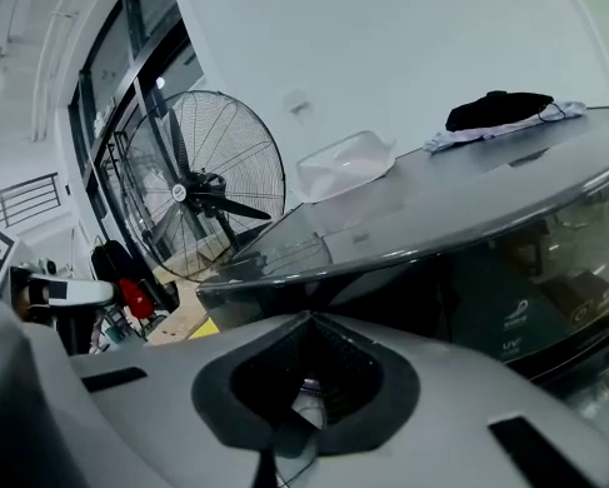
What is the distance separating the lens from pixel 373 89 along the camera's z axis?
59.8 centimetres

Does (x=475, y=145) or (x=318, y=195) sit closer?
(x=475, y=145)

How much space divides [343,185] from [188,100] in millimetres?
762

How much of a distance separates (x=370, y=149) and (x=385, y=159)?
29 mm

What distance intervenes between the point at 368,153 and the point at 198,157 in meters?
0.74

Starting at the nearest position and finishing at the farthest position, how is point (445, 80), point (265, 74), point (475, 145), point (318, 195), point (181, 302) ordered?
point (475, 145), point (318, 195), point (445, 80), point (265, 74), point (181, 302)

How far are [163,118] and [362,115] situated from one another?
6.200 feet

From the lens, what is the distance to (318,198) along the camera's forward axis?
326mm

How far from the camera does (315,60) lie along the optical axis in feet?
1.96

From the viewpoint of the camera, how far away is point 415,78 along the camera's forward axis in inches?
20.50

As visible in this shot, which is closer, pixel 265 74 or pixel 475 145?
pixel 475 145

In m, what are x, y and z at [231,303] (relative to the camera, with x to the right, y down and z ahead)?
(-0.059, 0.049, 0.148)

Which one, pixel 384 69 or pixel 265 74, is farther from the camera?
pixel 265 74

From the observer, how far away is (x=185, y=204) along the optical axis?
2.210 ft

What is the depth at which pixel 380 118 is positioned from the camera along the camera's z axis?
2.114 ft

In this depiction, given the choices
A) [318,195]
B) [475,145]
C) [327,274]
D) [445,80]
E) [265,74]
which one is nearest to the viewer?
[327,274]

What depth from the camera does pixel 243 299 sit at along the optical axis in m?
0.14

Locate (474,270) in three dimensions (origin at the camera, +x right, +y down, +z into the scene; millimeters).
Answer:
(70, 13, 62)

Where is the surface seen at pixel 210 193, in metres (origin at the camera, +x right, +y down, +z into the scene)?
(-0.379, -0.198, 0.699)

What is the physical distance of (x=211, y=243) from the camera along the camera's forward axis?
1182 millimetres

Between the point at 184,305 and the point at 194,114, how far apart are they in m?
1.25

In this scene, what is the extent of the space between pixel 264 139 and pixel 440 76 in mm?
769

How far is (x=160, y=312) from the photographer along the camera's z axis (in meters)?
2.47
